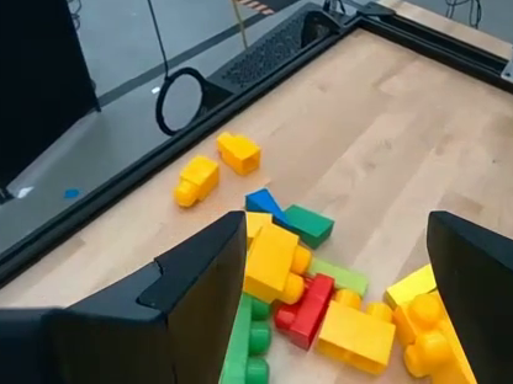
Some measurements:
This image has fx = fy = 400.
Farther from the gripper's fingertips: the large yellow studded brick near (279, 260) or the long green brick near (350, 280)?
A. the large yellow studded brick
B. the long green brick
B
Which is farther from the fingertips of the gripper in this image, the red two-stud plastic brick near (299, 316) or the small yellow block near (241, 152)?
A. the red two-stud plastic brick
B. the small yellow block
B
